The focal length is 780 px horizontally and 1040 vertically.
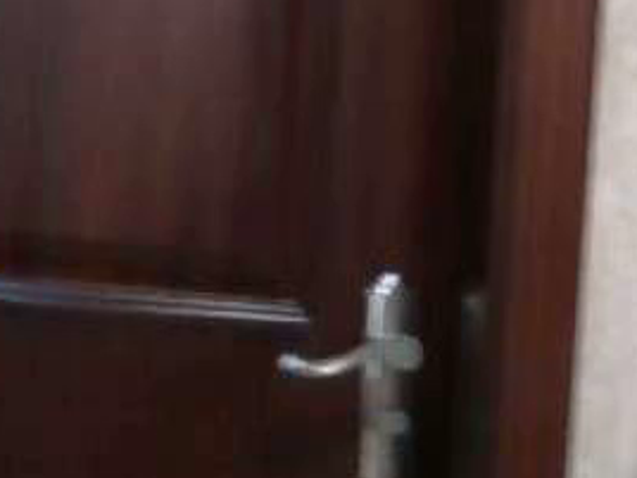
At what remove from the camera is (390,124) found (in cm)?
62.7

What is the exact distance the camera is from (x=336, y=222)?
62.4cm

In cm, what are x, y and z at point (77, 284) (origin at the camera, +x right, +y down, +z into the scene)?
(-17.8, 2.6, 58.8)

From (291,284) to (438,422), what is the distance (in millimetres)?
143

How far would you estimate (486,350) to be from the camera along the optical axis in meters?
0.563

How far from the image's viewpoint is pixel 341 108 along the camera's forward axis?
0.621m

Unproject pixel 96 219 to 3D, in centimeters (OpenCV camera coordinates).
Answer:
(-16.5, -1.0, 59.1)

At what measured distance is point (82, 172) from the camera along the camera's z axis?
0.589 metres

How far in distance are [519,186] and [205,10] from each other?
0.841 ft

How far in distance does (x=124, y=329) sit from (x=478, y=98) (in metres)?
0.303

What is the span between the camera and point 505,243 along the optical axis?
1.835ft

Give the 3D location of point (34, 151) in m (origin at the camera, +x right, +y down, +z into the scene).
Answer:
(-0.207, -0.048, 0.582)

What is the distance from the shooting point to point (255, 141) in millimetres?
611

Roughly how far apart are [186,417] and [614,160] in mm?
362

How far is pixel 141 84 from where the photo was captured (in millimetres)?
596

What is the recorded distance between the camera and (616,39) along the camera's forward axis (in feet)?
1.934

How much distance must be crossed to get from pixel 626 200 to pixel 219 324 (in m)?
0.324

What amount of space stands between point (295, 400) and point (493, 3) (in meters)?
0.279
